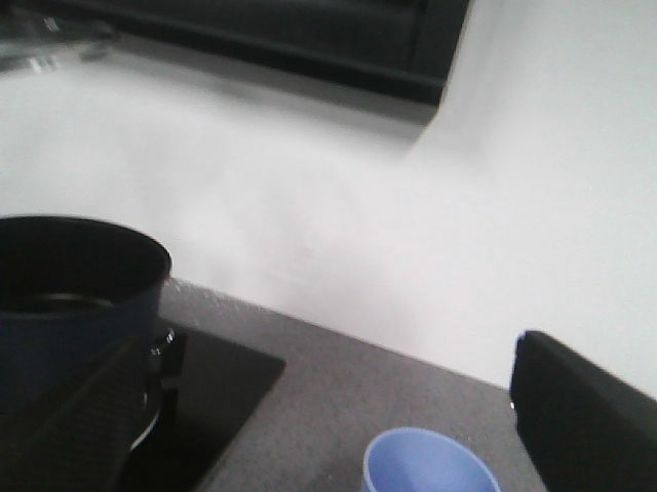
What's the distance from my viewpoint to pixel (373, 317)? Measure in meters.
Maybe 0.617 m.
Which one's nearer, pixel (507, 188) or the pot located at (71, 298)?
The nearer one is the pot located at (71, 298).
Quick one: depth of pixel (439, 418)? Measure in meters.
It's roughly 0.515 m from the lens.
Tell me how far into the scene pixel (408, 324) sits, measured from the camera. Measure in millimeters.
Looks like 608 mm.
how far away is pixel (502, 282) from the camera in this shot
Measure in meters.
Roughly 0.565 m.
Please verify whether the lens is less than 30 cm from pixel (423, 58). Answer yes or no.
no
